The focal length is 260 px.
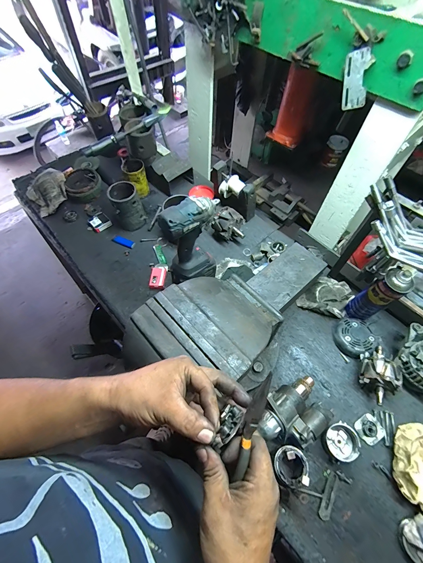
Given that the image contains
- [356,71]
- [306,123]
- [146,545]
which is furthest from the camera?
[306,123]

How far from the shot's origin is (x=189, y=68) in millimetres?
935

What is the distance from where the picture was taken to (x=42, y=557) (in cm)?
19.5

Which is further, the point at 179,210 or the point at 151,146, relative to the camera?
the point at 151,146

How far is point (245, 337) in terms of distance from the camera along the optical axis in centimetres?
43.9

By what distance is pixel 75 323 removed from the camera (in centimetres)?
159.5

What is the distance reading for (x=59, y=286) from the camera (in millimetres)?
1706

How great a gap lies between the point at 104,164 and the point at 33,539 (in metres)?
1.156

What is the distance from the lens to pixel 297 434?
1.767 feet

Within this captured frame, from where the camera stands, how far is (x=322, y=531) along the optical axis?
51.5 centimetres

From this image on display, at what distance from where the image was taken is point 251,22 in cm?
67.2

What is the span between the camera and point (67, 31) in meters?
2.010

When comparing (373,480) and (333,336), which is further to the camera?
(333,336)

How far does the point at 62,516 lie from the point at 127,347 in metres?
0.233

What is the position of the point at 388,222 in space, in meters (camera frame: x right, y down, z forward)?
(0.337, -0.112, 0.501)

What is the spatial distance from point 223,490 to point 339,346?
53.3 centimetres

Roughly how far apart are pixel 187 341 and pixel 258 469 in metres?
0.200

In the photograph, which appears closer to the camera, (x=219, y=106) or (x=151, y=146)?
(x=151, y=146)

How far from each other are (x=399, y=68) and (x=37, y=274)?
1.999 meters

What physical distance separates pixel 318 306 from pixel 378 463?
36.7 centimetres

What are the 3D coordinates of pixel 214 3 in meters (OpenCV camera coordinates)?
(0.008, -0.733, 0.691)

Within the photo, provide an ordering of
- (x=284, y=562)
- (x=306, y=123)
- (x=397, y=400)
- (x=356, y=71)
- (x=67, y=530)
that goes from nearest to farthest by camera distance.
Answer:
(x=67, y=530) → (x=356, y=71) → (x=397, y=400) → (x=306, y=123) → (x=284, y=562)

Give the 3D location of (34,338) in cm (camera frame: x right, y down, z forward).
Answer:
(-103.7, 33.4, 154.2)
